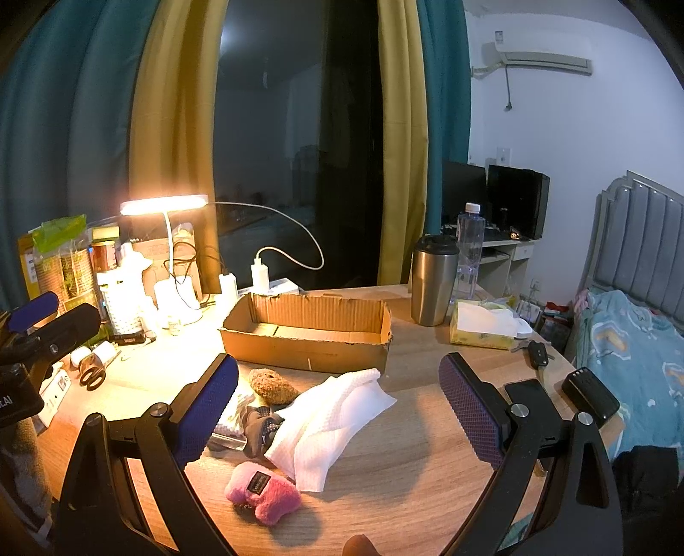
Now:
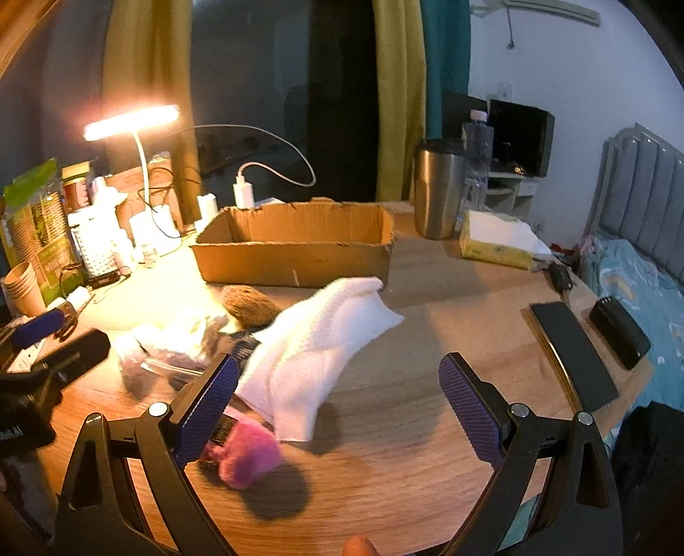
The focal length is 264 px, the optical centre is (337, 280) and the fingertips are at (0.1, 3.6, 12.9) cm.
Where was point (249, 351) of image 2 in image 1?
[276, 426]
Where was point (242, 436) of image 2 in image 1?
[273, 488]
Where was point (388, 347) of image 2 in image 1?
[383, 424]
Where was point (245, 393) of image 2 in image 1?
[274, 458]
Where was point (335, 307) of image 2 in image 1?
[344, 398]
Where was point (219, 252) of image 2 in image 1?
[244, 339]
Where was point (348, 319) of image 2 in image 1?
[353, 405]
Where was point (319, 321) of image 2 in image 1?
[332, 410]
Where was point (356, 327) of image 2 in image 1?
[359, 412]
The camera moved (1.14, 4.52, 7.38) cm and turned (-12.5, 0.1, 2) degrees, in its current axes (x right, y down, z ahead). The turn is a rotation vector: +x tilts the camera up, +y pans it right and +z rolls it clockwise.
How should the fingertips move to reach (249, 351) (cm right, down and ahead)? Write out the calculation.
Same point in image 1: (276, 426)
Lens distortion: too large to triangulate
Estimated depth ≈ 21.5 cm
Right of the camera ≈ -7.7 cm
Down from the camera ≈ 6.2 cm
Offset = (right, down, depth) - fingertips = (-7.7, 6.2, 21.5) - (0.1, 3.6, 12.9) = (-7.8, 2.6, 8.6) cm
If I closed now, would that point be between the fingertips? no
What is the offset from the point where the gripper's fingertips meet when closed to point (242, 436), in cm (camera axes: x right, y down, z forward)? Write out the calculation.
Same point in image 1: (273, 488)
Lens distortion: noticeable, but triangulation still works here
With the camera's turn undone = (273, 488) rotated by (12.5, -0.1, -2) degrees = (286, 409)
Shift in x = 286 - 242 = 44 px
Pixels from centre = 286 - 337 = -51 px
Depth = (focal length · move right - pixels from centre · move ahead) / shift = (264 · 1.14 - (-51) · 7.38) / 44 = (300.96 - (-376.38)) / 44 = 677.34 / 44 = 15.4 cm
Right of the camera ≈ -6.8 cm
Down from the camera ≈ 11.1 cm
Offset = (right, down, depth) - fingertips = (-6.8, 11.1, 15.4) - (0.1, 3.6, 12.9) = (-6.9, 7.5, 2.5) cm
If I closed now, would that point be between the fingertips? no
